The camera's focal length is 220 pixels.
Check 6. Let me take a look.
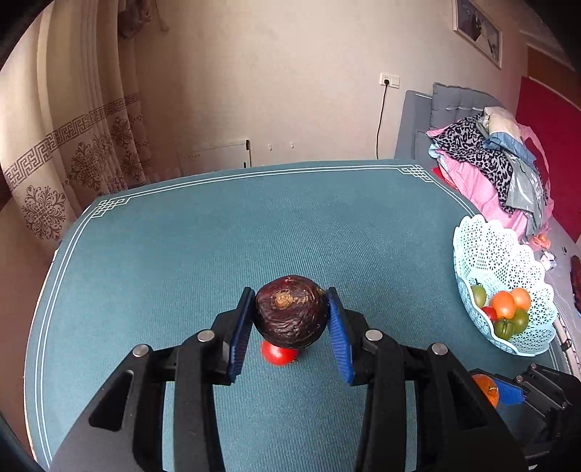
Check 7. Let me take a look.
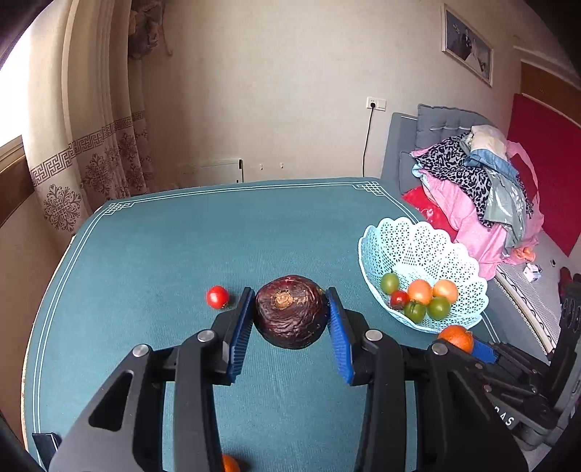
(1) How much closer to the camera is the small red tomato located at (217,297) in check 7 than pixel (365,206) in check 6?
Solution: 0.078 m
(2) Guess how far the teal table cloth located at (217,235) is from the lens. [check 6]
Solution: 0.276 m
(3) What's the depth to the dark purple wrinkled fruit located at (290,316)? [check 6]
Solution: 0.101 m
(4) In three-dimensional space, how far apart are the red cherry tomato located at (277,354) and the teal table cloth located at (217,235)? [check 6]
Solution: 0.172 m
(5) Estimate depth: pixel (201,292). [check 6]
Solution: 0.216 m
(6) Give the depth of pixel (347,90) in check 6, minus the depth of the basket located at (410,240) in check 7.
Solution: 0.806 m
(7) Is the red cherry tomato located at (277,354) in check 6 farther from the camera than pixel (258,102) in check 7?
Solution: No
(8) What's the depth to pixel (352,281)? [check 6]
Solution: 0.236 m
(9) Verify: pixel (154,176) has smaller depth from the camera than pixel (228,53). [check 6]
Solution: No
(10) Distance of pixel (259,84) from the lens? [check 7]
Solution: 1.112 m
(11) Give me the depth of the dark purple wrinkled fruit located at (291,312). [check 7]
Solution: 0.102 m
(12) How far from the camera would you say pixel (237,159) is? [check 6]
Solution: 1.274 m
